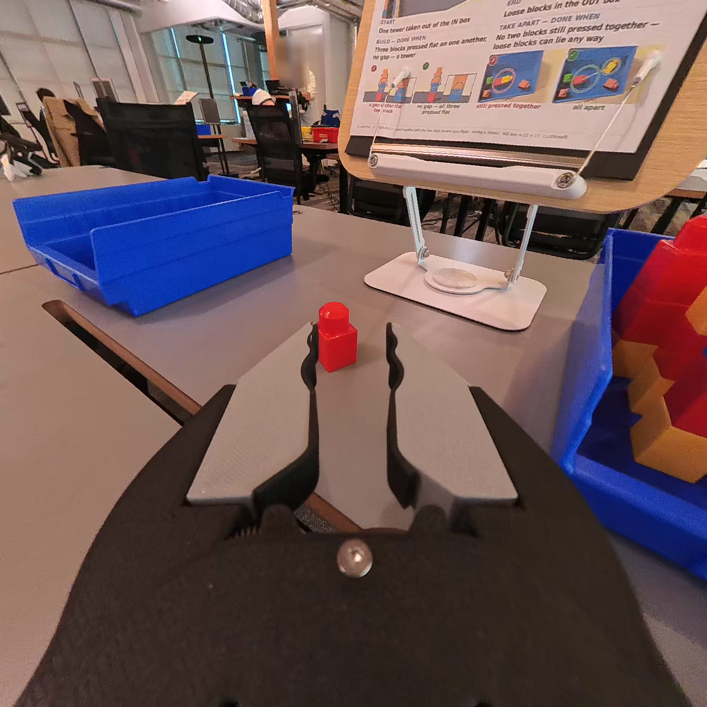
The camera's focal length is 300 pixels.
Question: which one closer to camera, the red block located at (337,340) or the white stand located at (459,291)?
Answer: The red block

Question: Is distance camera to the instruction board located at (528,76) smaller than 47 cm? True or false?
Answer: True

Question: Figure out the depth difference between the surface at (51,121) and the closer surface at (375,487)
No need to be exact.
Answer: 292 cm

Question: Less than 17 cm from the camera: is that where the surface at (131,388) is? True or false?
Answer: False

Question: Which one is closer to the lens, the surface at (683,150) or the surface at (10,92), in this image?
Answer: The surface at (683,150)

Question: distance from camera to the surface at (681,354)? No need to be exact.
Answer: 20 cm

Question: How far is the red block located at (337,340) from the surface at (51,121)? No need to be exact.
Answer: 489 cm

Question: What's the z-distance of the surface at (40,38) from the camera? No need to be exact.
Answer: 491 cm

